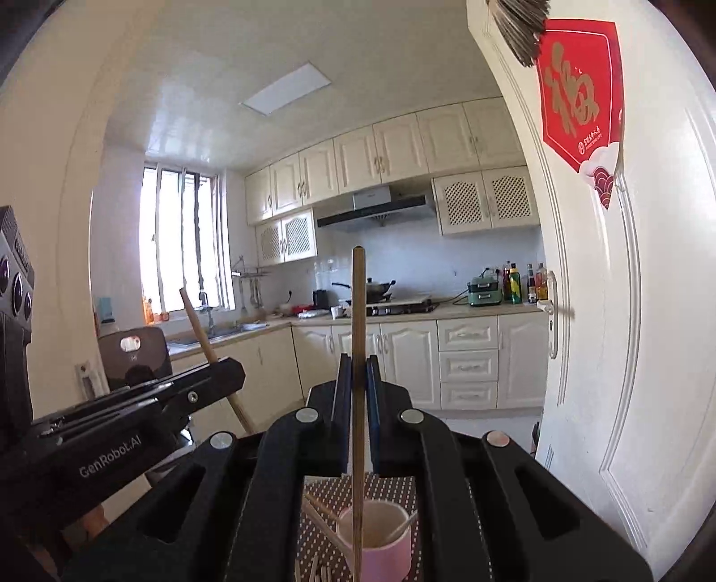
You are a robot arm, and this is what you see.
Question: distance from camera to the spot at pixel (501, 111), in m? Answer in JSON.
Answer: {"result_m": 1.480}

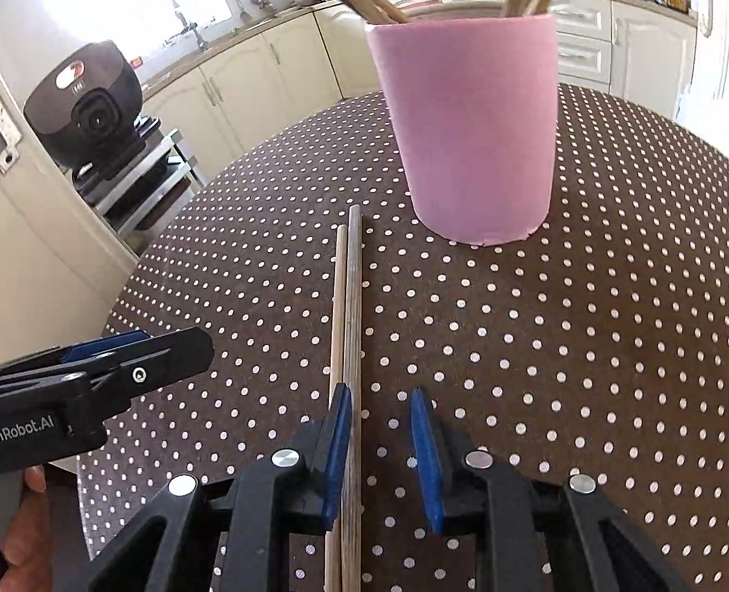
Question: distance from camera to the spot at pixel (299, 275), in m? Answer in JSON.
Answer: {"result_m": 0.182}

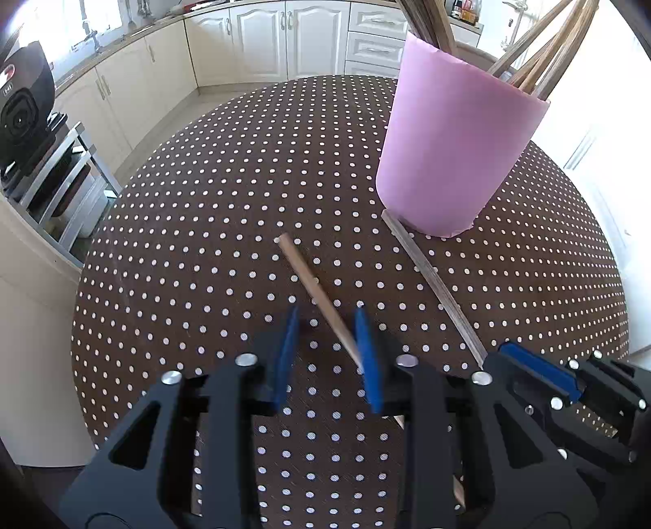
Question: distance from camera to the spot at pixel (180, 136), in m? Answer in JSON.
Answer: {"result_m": 0.199}

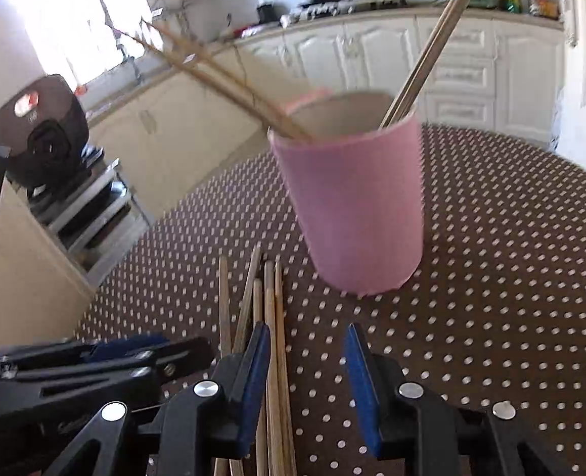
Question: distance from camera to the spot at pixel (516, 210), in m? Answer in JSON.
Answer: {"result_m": 0.205}

